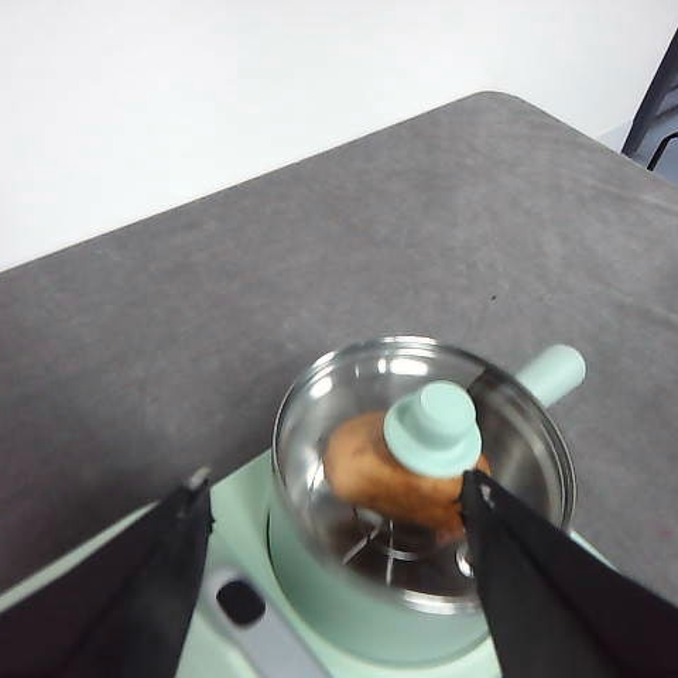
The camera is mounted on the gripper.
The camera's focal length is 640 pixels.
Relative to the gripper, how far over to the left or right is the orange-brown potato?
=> 0.5 inches right to line up with the orange-brown potato.
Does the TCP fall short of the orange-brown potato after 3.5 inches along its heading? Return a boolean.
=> true
